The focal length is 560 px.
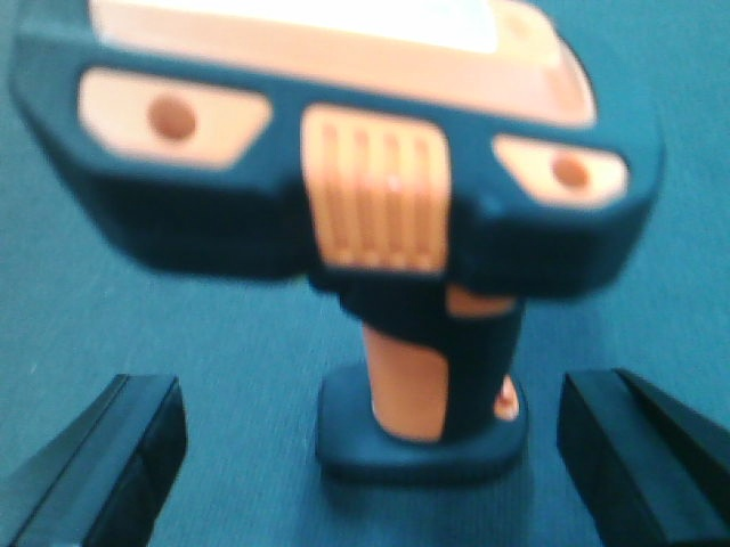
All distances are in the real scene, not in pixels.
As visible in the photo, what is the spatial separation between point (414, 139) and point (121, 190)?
42 millimetres

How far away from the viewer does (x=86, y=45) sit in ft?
0.255

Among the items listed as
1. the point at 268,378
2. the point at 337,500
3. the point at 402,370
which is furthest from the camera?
the point at 268,378

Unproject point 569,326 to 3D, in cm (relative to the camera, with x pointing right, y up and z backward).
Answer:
(9.2, -3.1, -25.0)

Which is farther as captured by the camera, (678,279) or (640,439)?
(678,279)

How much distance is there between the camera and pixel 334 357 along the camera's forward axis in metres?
0.249

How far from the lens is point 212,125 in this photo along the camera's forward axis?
0.259 ft

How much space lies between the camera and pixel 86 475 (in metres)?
0.077

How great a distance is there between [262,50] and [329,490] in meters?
0.176

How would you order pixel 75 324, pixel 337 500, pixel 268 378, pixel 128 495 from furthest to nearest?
pixel 75 324 → pixel 268 378 → pixel 337 500 → pixel 128 495

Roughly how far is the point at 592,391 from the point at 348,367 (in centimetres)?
14.3

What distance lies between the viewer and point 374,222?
0.086 m

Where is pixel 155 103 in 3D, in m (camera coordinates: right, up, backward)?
(-0.028, 0.021, -0.078)

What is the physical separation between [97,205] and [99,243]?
25.5cm

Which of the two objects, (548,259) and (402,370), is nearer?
(548,259)

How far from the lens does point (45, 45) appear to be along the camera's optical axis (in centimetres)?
7.6

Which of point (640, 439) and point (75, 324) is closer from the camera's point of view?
point (640, 439)

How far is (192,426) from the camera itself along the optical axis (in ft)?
0.766

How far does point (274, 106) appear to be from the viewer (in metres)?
0.082

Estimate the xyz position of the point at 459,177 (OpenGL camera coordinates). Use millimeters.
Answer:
(14, 12, -84)

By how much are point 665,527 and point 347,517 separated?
0.510ft

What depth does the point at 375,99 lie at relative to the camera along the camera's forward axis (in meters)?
0.086
